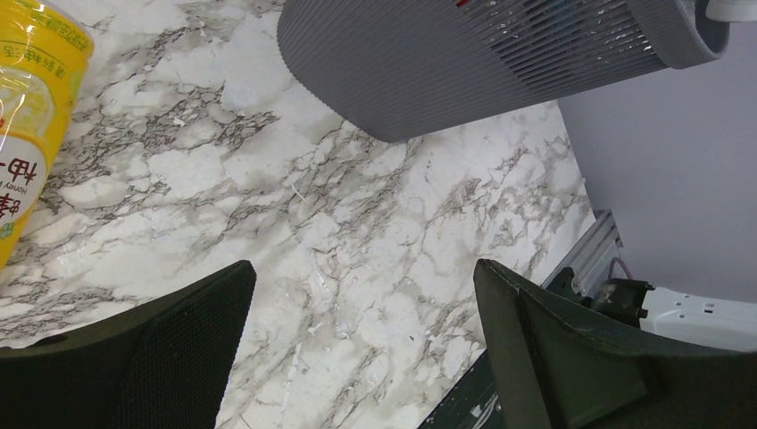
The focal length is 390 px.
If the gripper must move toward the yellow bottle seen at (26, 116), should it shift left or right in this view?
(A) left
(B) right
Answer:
A
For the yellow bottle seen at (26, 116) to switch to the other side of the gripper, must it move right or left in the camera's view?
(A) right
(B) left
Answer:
A
